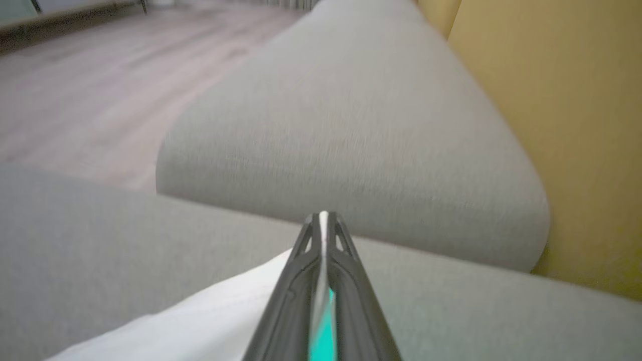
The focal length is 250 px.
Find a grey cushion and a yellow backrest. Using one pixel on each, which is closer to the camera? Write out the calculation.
Grey cushion: pixel (351, 126), depth: about 34.1 cm
Yellow backrest: pixel (549, 51), depth: about 42.3 cm
Depths: 34.1 < 42.3
Closer: grey cushion
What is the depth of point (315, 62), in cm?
48.5
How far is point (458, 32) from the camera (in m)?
0.92
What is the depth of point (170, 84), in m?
1.16
